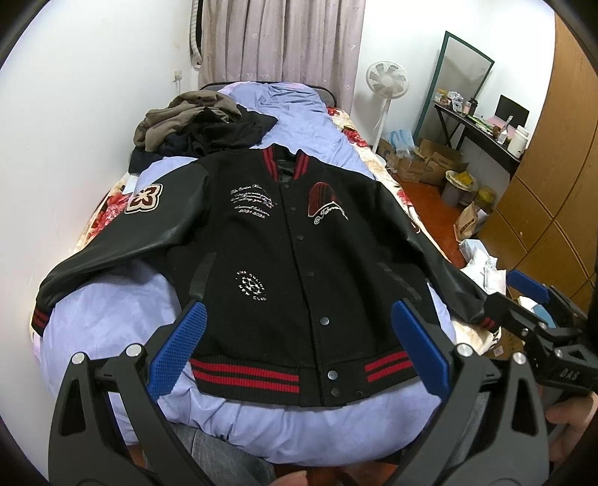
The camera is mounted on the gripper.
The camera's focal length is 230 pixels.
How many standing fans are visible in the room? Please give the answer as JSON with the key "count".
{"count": 1}
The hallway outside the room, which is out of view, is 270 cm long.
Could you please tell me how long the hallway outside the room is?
The hallway outside the room is 270 cm long.
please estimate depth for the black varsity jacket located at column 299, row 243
Approximately 49.5 centimetres.
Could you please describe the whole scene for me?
A black varsity jacket with red-striped trim and white embroidery is spread out on a bed with lilac bedding, with a pile of dark and brownish clothes near the far end. Behind it are a curtain, a white fan, a leaning mirror and a dark desk with a monitor, with boxes and bags on the floor and brown wooden panelled furniture on the right. Black gripper arms with blue textured pads reach in from the lower edge and right side.
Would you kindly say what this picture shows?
The picture shows a black varsity jacket laid out on a bed in a bedroom, with black and blue gripper arms in the foreground.
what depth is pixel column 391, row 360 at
Approximately 28.8 centimetres.
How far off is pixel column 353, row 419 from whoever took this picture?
Approximately 25.7 centimetres.
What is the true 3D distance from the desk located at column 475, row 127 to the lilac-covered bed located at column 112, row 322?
Approximately 208.6 centimetres.
